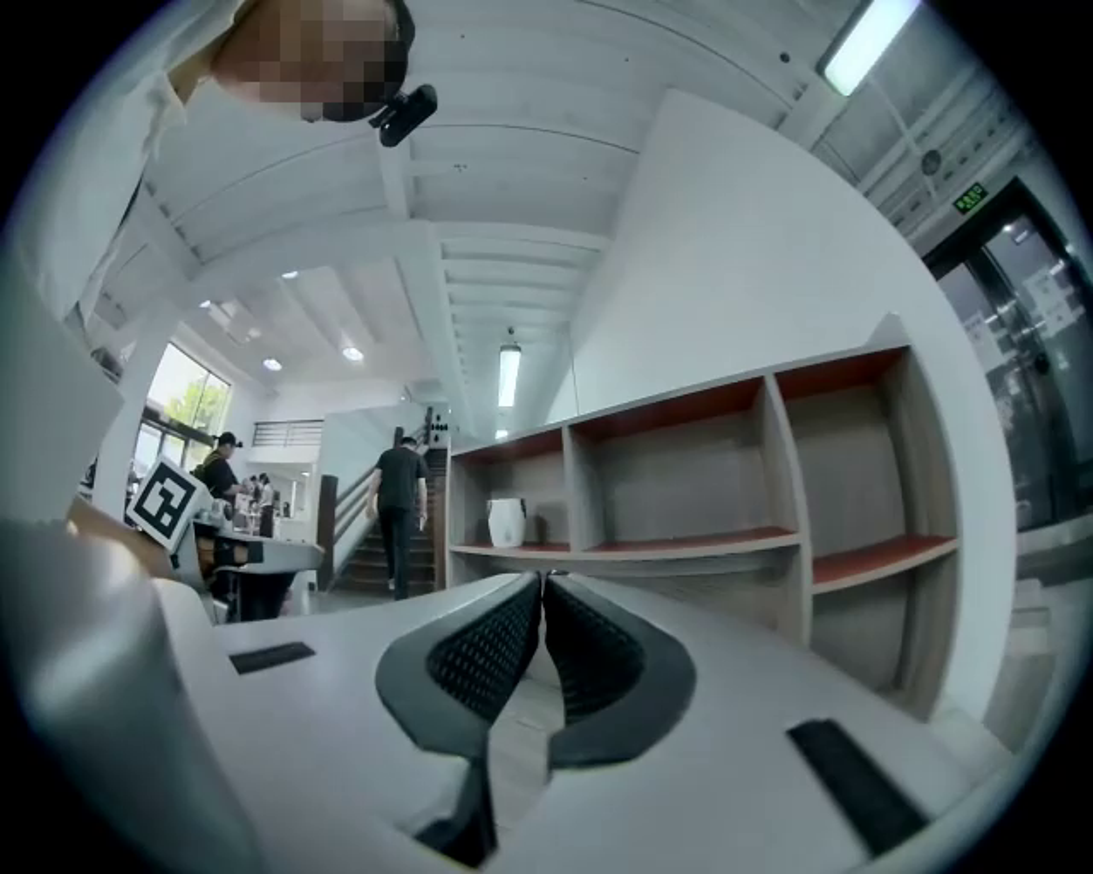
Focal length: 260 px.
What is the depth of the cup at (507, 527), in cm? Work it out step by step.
Physical size ≈ 9.8 cm
Opposite edges: (507, 497), (507, 547)
Size in pixels = 547 - 497 = 50 px
Distance from the camera = focal length · physical size / size in pixels = 260 · 9.8 / 50 = 51.0 cm
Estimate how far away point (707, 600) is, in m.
0.352
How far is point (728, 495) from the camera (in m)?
0.376
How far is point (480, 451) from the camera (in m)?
0.551
